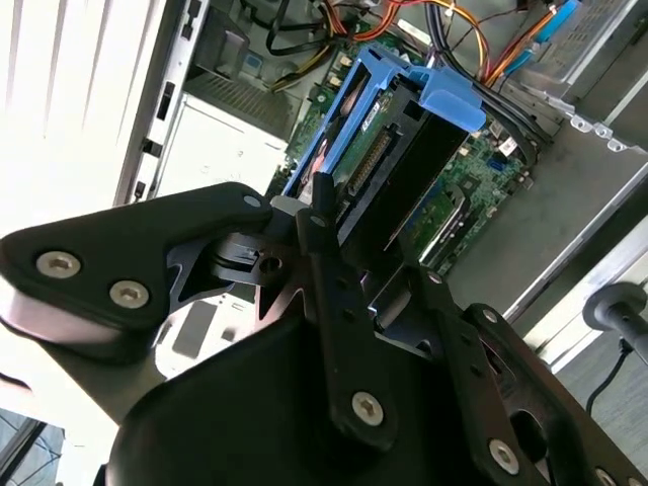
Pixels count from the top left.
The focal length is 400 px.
Q: How much distance separates the camera from the point at x=46, y=405 (centimeters)? Round it.
A: 7
Q: Next, the distance between the point at x=393, y=425 and the point at x=46, y=405. In centimeters, please. Round it.
A: 6
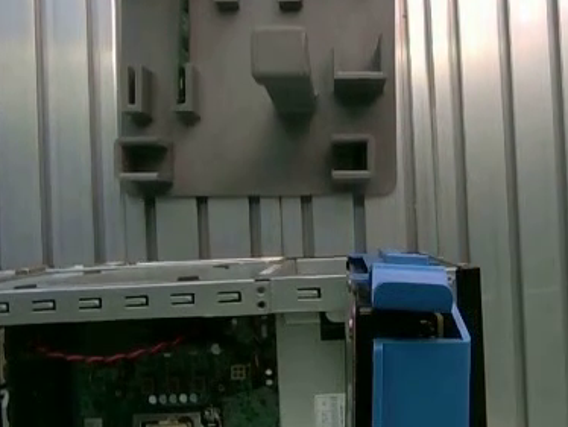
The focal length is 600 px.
Q: How much distance separates the camera from the point at x=508, y=131 (centimeters)? Round it.
A: 45
Q: Next, the distance between the point at x=224, y=332 and the point at x=508, y=131. In centimeters, please. Round it.
A: 26
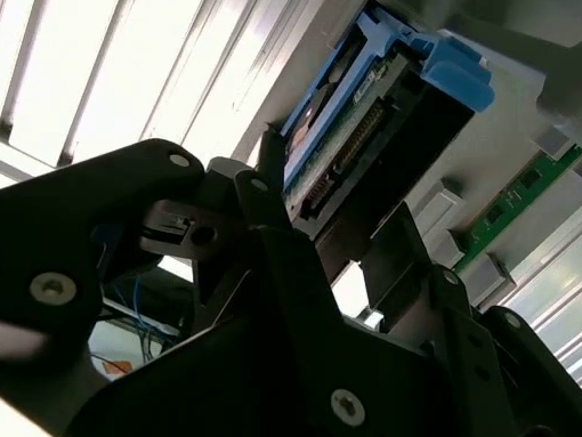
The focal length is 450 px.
Q: How much distance separates the camera from the point at x=363, y=106 (centimeters)? Round it.
A: 13
Q: Next, the distance between the point at x=363, y=106 and the point at x=137, y=57. In centimeters, please. Round it.
A: 18
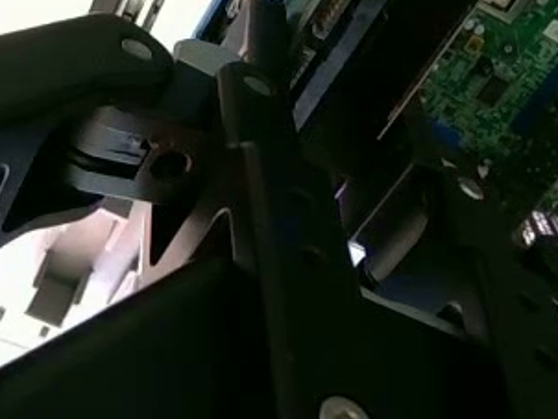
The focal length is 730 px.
Q: How much distance separates the camera from the point at x=180, y=111 (centimeters)? Round it.
A: 11
Q: Next, the distance between the point at x=41, y=222 and the point at x=324, y=71. In centimeters, please. Round it.
A: 6
